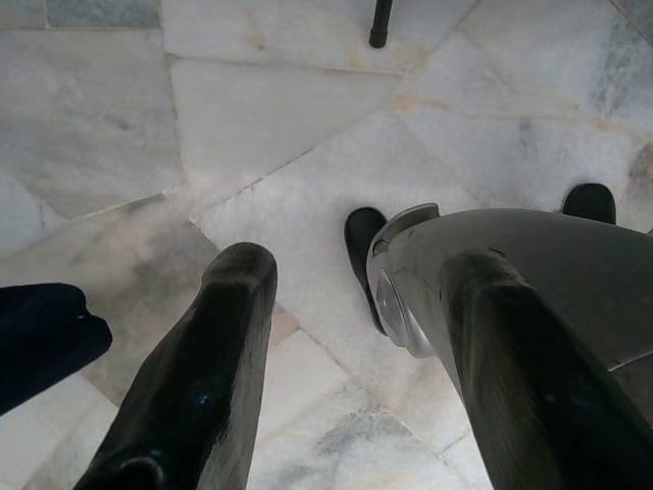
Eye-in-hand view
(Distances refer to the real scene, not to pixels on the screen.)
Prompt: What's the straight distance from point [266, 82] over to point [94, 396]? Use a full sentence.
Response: The distance of point [266, 82] from point [94, 396] is about 55.3 cm.

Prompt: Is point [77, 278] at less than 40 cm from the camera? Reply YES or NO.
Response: NO

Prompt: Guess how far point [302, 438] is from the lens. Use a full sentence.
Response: The distance from the camera to point [302, 438] comes out to 64.5 cm.

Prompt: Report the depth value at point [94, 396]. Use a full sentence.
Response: Point [94, 396] is at a depth of 65.1 cm.

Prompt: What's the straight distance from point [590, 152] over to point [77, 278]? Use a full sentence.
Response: The direct distance between point [590, 152] and point [77, 278] works out to 78.4 cm.

